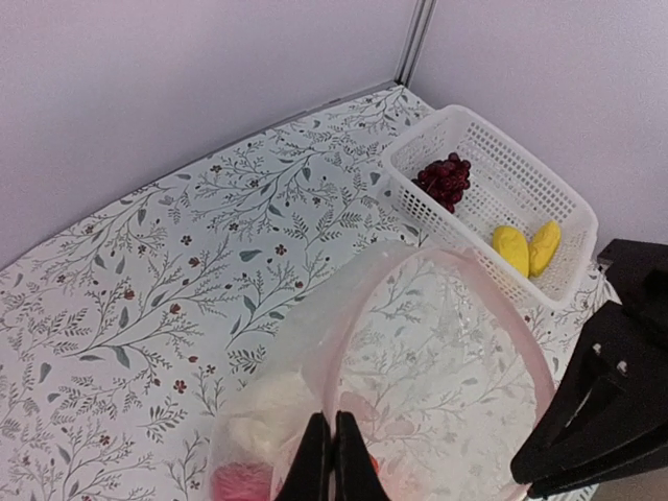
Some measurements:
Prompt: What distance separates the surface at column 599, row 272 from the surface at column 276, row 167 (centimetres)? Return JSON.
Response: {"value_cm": 66.6}

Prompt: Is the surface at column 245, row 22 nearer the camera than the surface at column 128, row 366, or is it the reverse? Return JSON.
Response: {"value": "surface at column 128, row 366"}

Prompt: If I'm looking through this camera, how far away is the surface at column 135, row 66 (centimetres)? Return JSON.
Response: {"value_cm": 39.0}

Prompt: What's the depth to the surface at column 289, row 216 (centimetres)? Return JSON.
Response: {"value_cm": 54.4}

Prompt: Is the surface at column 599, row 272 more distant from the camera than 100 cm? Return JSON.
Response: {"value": false}

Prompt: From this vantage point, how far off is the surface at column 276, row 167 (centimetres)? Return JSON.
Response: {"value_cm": 59.4}

